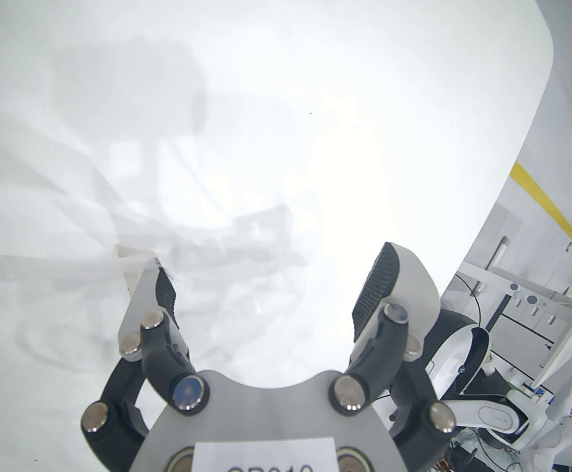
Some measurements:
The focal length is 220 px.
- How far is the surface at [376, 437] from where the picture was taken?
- I'd say 57 millimetres.
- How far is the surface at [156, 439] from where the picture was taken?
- I'd say 56 millimetres.
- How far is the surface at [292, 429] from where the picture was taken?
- I'd say 57 millimetres.
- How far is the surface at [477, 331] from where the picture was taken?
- I'd say 1072 millimetres.
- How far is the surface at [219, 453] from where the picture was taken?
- I'd say 52 millimetres.
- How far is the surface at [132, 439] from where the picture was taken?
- I'd say 65 millimetres.
